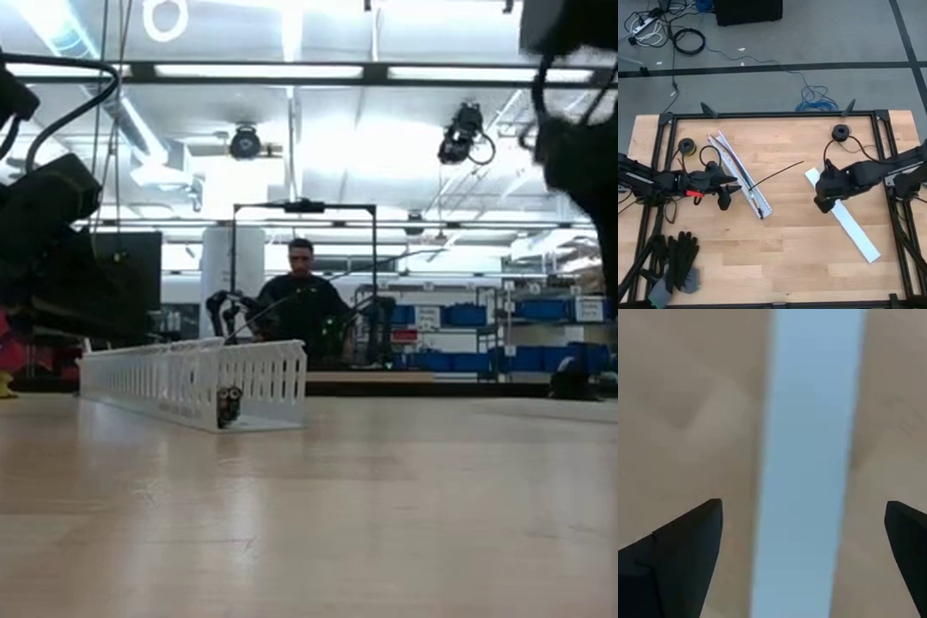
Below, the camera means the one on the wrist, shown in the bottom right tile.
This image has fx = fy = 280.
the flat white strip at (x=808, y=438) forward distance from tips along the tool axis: 2.8in.
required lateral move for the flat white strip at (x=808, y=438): Right.
